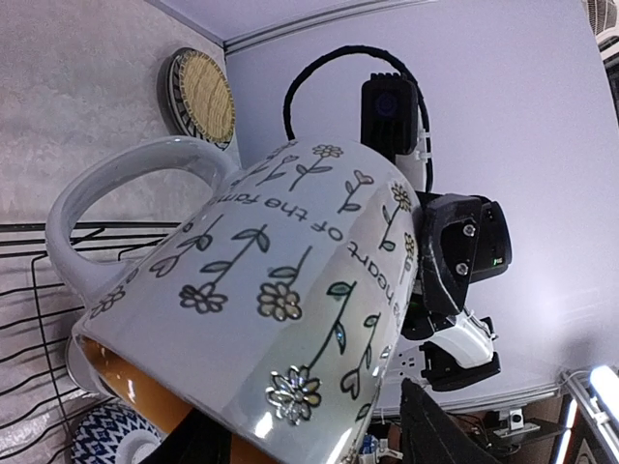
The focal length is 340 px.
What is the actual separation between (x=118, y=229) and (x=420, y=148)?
357 millimetres

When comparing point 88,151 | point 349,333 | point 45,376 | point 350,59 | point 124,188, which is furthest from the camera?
point 350,59

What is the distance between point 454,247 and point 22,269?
359mm

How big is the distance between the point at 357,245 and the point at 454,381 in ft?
1.65

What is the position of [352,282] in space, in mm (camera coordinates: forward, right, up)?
(87, 11, -13)

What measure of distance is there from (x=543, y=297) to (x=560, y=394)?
0.976 ft

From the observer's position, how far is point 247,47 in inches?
30.81

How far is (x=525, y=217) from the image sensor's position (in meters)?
0.67

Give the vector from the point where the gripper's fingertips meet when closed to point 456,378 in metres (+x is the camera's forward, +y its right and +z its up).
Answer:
(0.383, 0.230, -0.181)

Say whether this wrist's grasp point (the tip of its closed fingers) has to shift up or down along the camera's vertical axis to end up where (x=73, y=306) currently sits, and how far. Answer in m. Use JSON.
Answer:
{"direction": "down", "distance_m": 0.028}

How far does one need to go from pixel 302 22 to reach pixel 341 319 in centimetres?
83.4

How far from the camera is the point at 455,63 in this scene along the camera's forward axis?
0.67 m

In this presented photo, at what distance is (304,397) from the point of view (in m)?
0.07

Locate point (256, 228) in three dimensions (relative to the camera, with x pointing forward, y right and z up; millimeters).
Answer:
(86, -14, 1)

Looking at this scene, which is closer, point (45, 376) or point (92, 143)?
point (45, 376)

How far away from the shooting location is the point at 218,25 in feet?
2.20

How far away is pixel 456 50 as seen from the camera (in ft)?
2.16

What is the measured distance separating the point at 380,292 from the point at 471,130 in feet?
2.37

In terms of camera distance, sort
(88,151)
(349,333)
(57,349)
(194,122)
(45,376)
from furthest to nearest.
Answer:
(194,122) > (88,151) > (57,349) > (45,376) > (349,333)

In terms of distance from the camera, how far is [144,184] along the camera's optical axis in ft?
1.44

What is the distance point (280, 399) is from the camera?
2.44 inches

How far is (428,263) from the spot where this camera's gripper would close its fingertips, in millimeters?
73

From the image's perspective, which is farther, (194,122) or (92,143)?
(194,122)

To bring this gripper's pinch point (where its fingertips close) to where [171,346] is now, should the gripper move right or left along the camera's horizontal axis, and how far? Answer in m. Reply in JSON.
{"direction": "left", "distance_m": 0.028}

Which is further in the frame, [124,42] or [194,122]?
[194,122]

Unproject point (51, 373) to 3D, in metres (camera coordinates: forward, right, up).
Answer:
(0.247, -0.252, -0.137)

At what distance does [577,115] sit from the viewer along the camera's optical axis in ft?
1.96
